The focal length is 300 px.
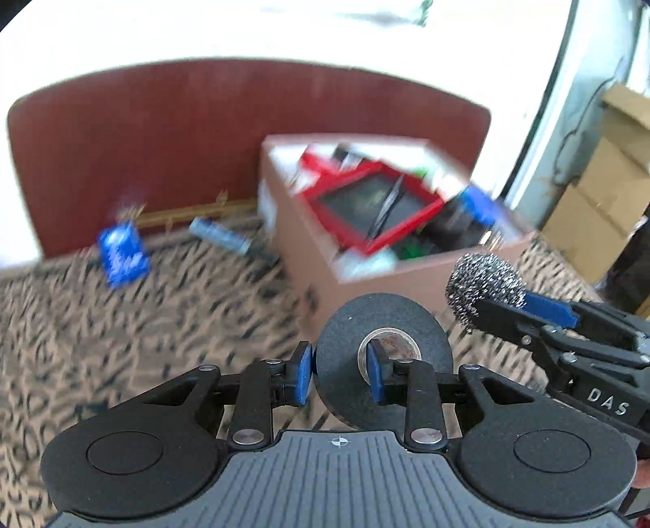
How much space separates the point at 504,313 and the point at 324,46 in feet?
1.39

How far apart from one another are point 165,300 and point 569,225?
139.7 cm

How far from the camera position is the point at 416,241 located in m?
0.31

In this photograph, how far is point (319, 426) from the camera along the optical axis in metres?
0.25

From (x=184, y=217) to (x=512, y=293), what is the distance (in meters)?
0.43

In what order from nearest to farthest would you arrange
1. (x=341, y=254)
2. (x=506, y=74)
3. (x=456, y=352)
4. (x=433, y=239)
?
(x=341, y=254) → (x=433, y=239) → (x=456, y=352) → (x=506, y=74)

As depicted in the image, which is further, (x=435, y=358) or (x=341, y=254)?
(x=341, y=254)

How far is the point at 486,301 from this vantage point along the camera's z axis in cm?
15.6

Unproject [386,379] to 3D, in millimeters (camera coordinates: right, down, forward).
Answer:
(17, 37, 103)

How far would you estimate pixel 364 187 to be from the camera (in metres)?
0.34

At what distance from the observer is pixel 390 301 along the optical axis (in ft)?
0.52

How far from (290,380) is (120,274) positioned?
0.32 m

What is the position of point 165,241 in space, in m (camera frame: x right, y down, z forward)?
(-0.242, -0.050, 0.379)

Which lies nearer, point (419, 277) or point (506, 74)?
point (419, 277)

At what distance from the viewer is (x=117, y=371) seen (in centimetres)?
23.6

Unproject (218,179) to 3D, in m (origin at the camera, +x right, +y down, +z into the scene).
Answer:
(-0.172, -0.140, 0.403)

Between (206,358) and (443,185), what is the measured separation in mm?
383

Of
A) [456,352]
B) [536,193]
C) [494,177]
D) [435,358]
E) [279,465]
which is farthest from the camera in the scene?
[536,193]

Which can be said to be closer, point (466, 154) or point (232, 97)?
point (232, 97)

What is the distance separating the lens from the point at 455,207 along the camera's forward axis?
1.080 ft

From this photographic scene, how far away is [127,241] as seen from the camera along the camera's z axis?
338 mm

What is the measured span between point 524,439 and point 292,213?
0.960ft

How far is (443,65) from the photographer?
448 millimetres
